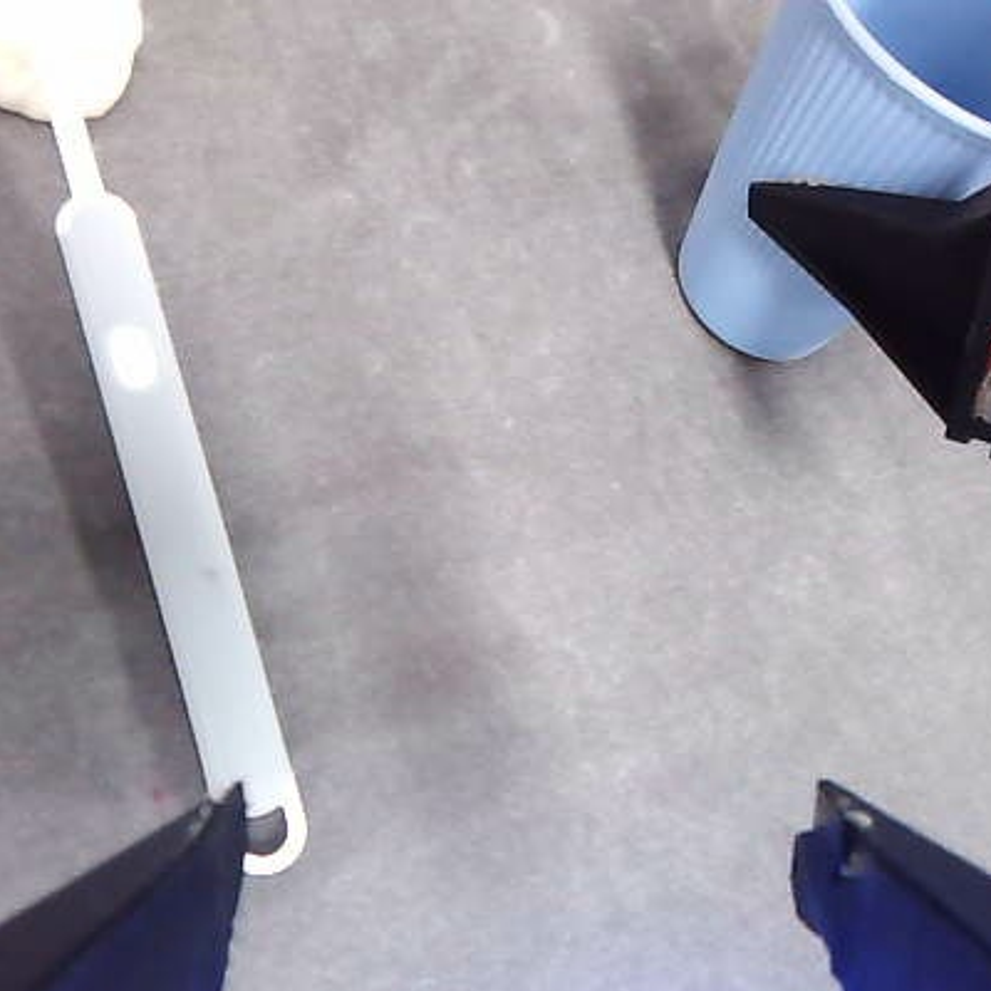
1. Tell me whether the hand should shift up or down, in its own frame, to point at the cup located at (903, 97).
It's up in the gripper's frame.
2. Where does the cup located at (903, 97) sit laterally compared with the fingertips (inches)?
Close to 3.2 in to the right.
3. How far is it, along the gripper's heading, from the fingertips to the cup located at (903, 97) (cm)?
16.9 cm in the pointing direction.
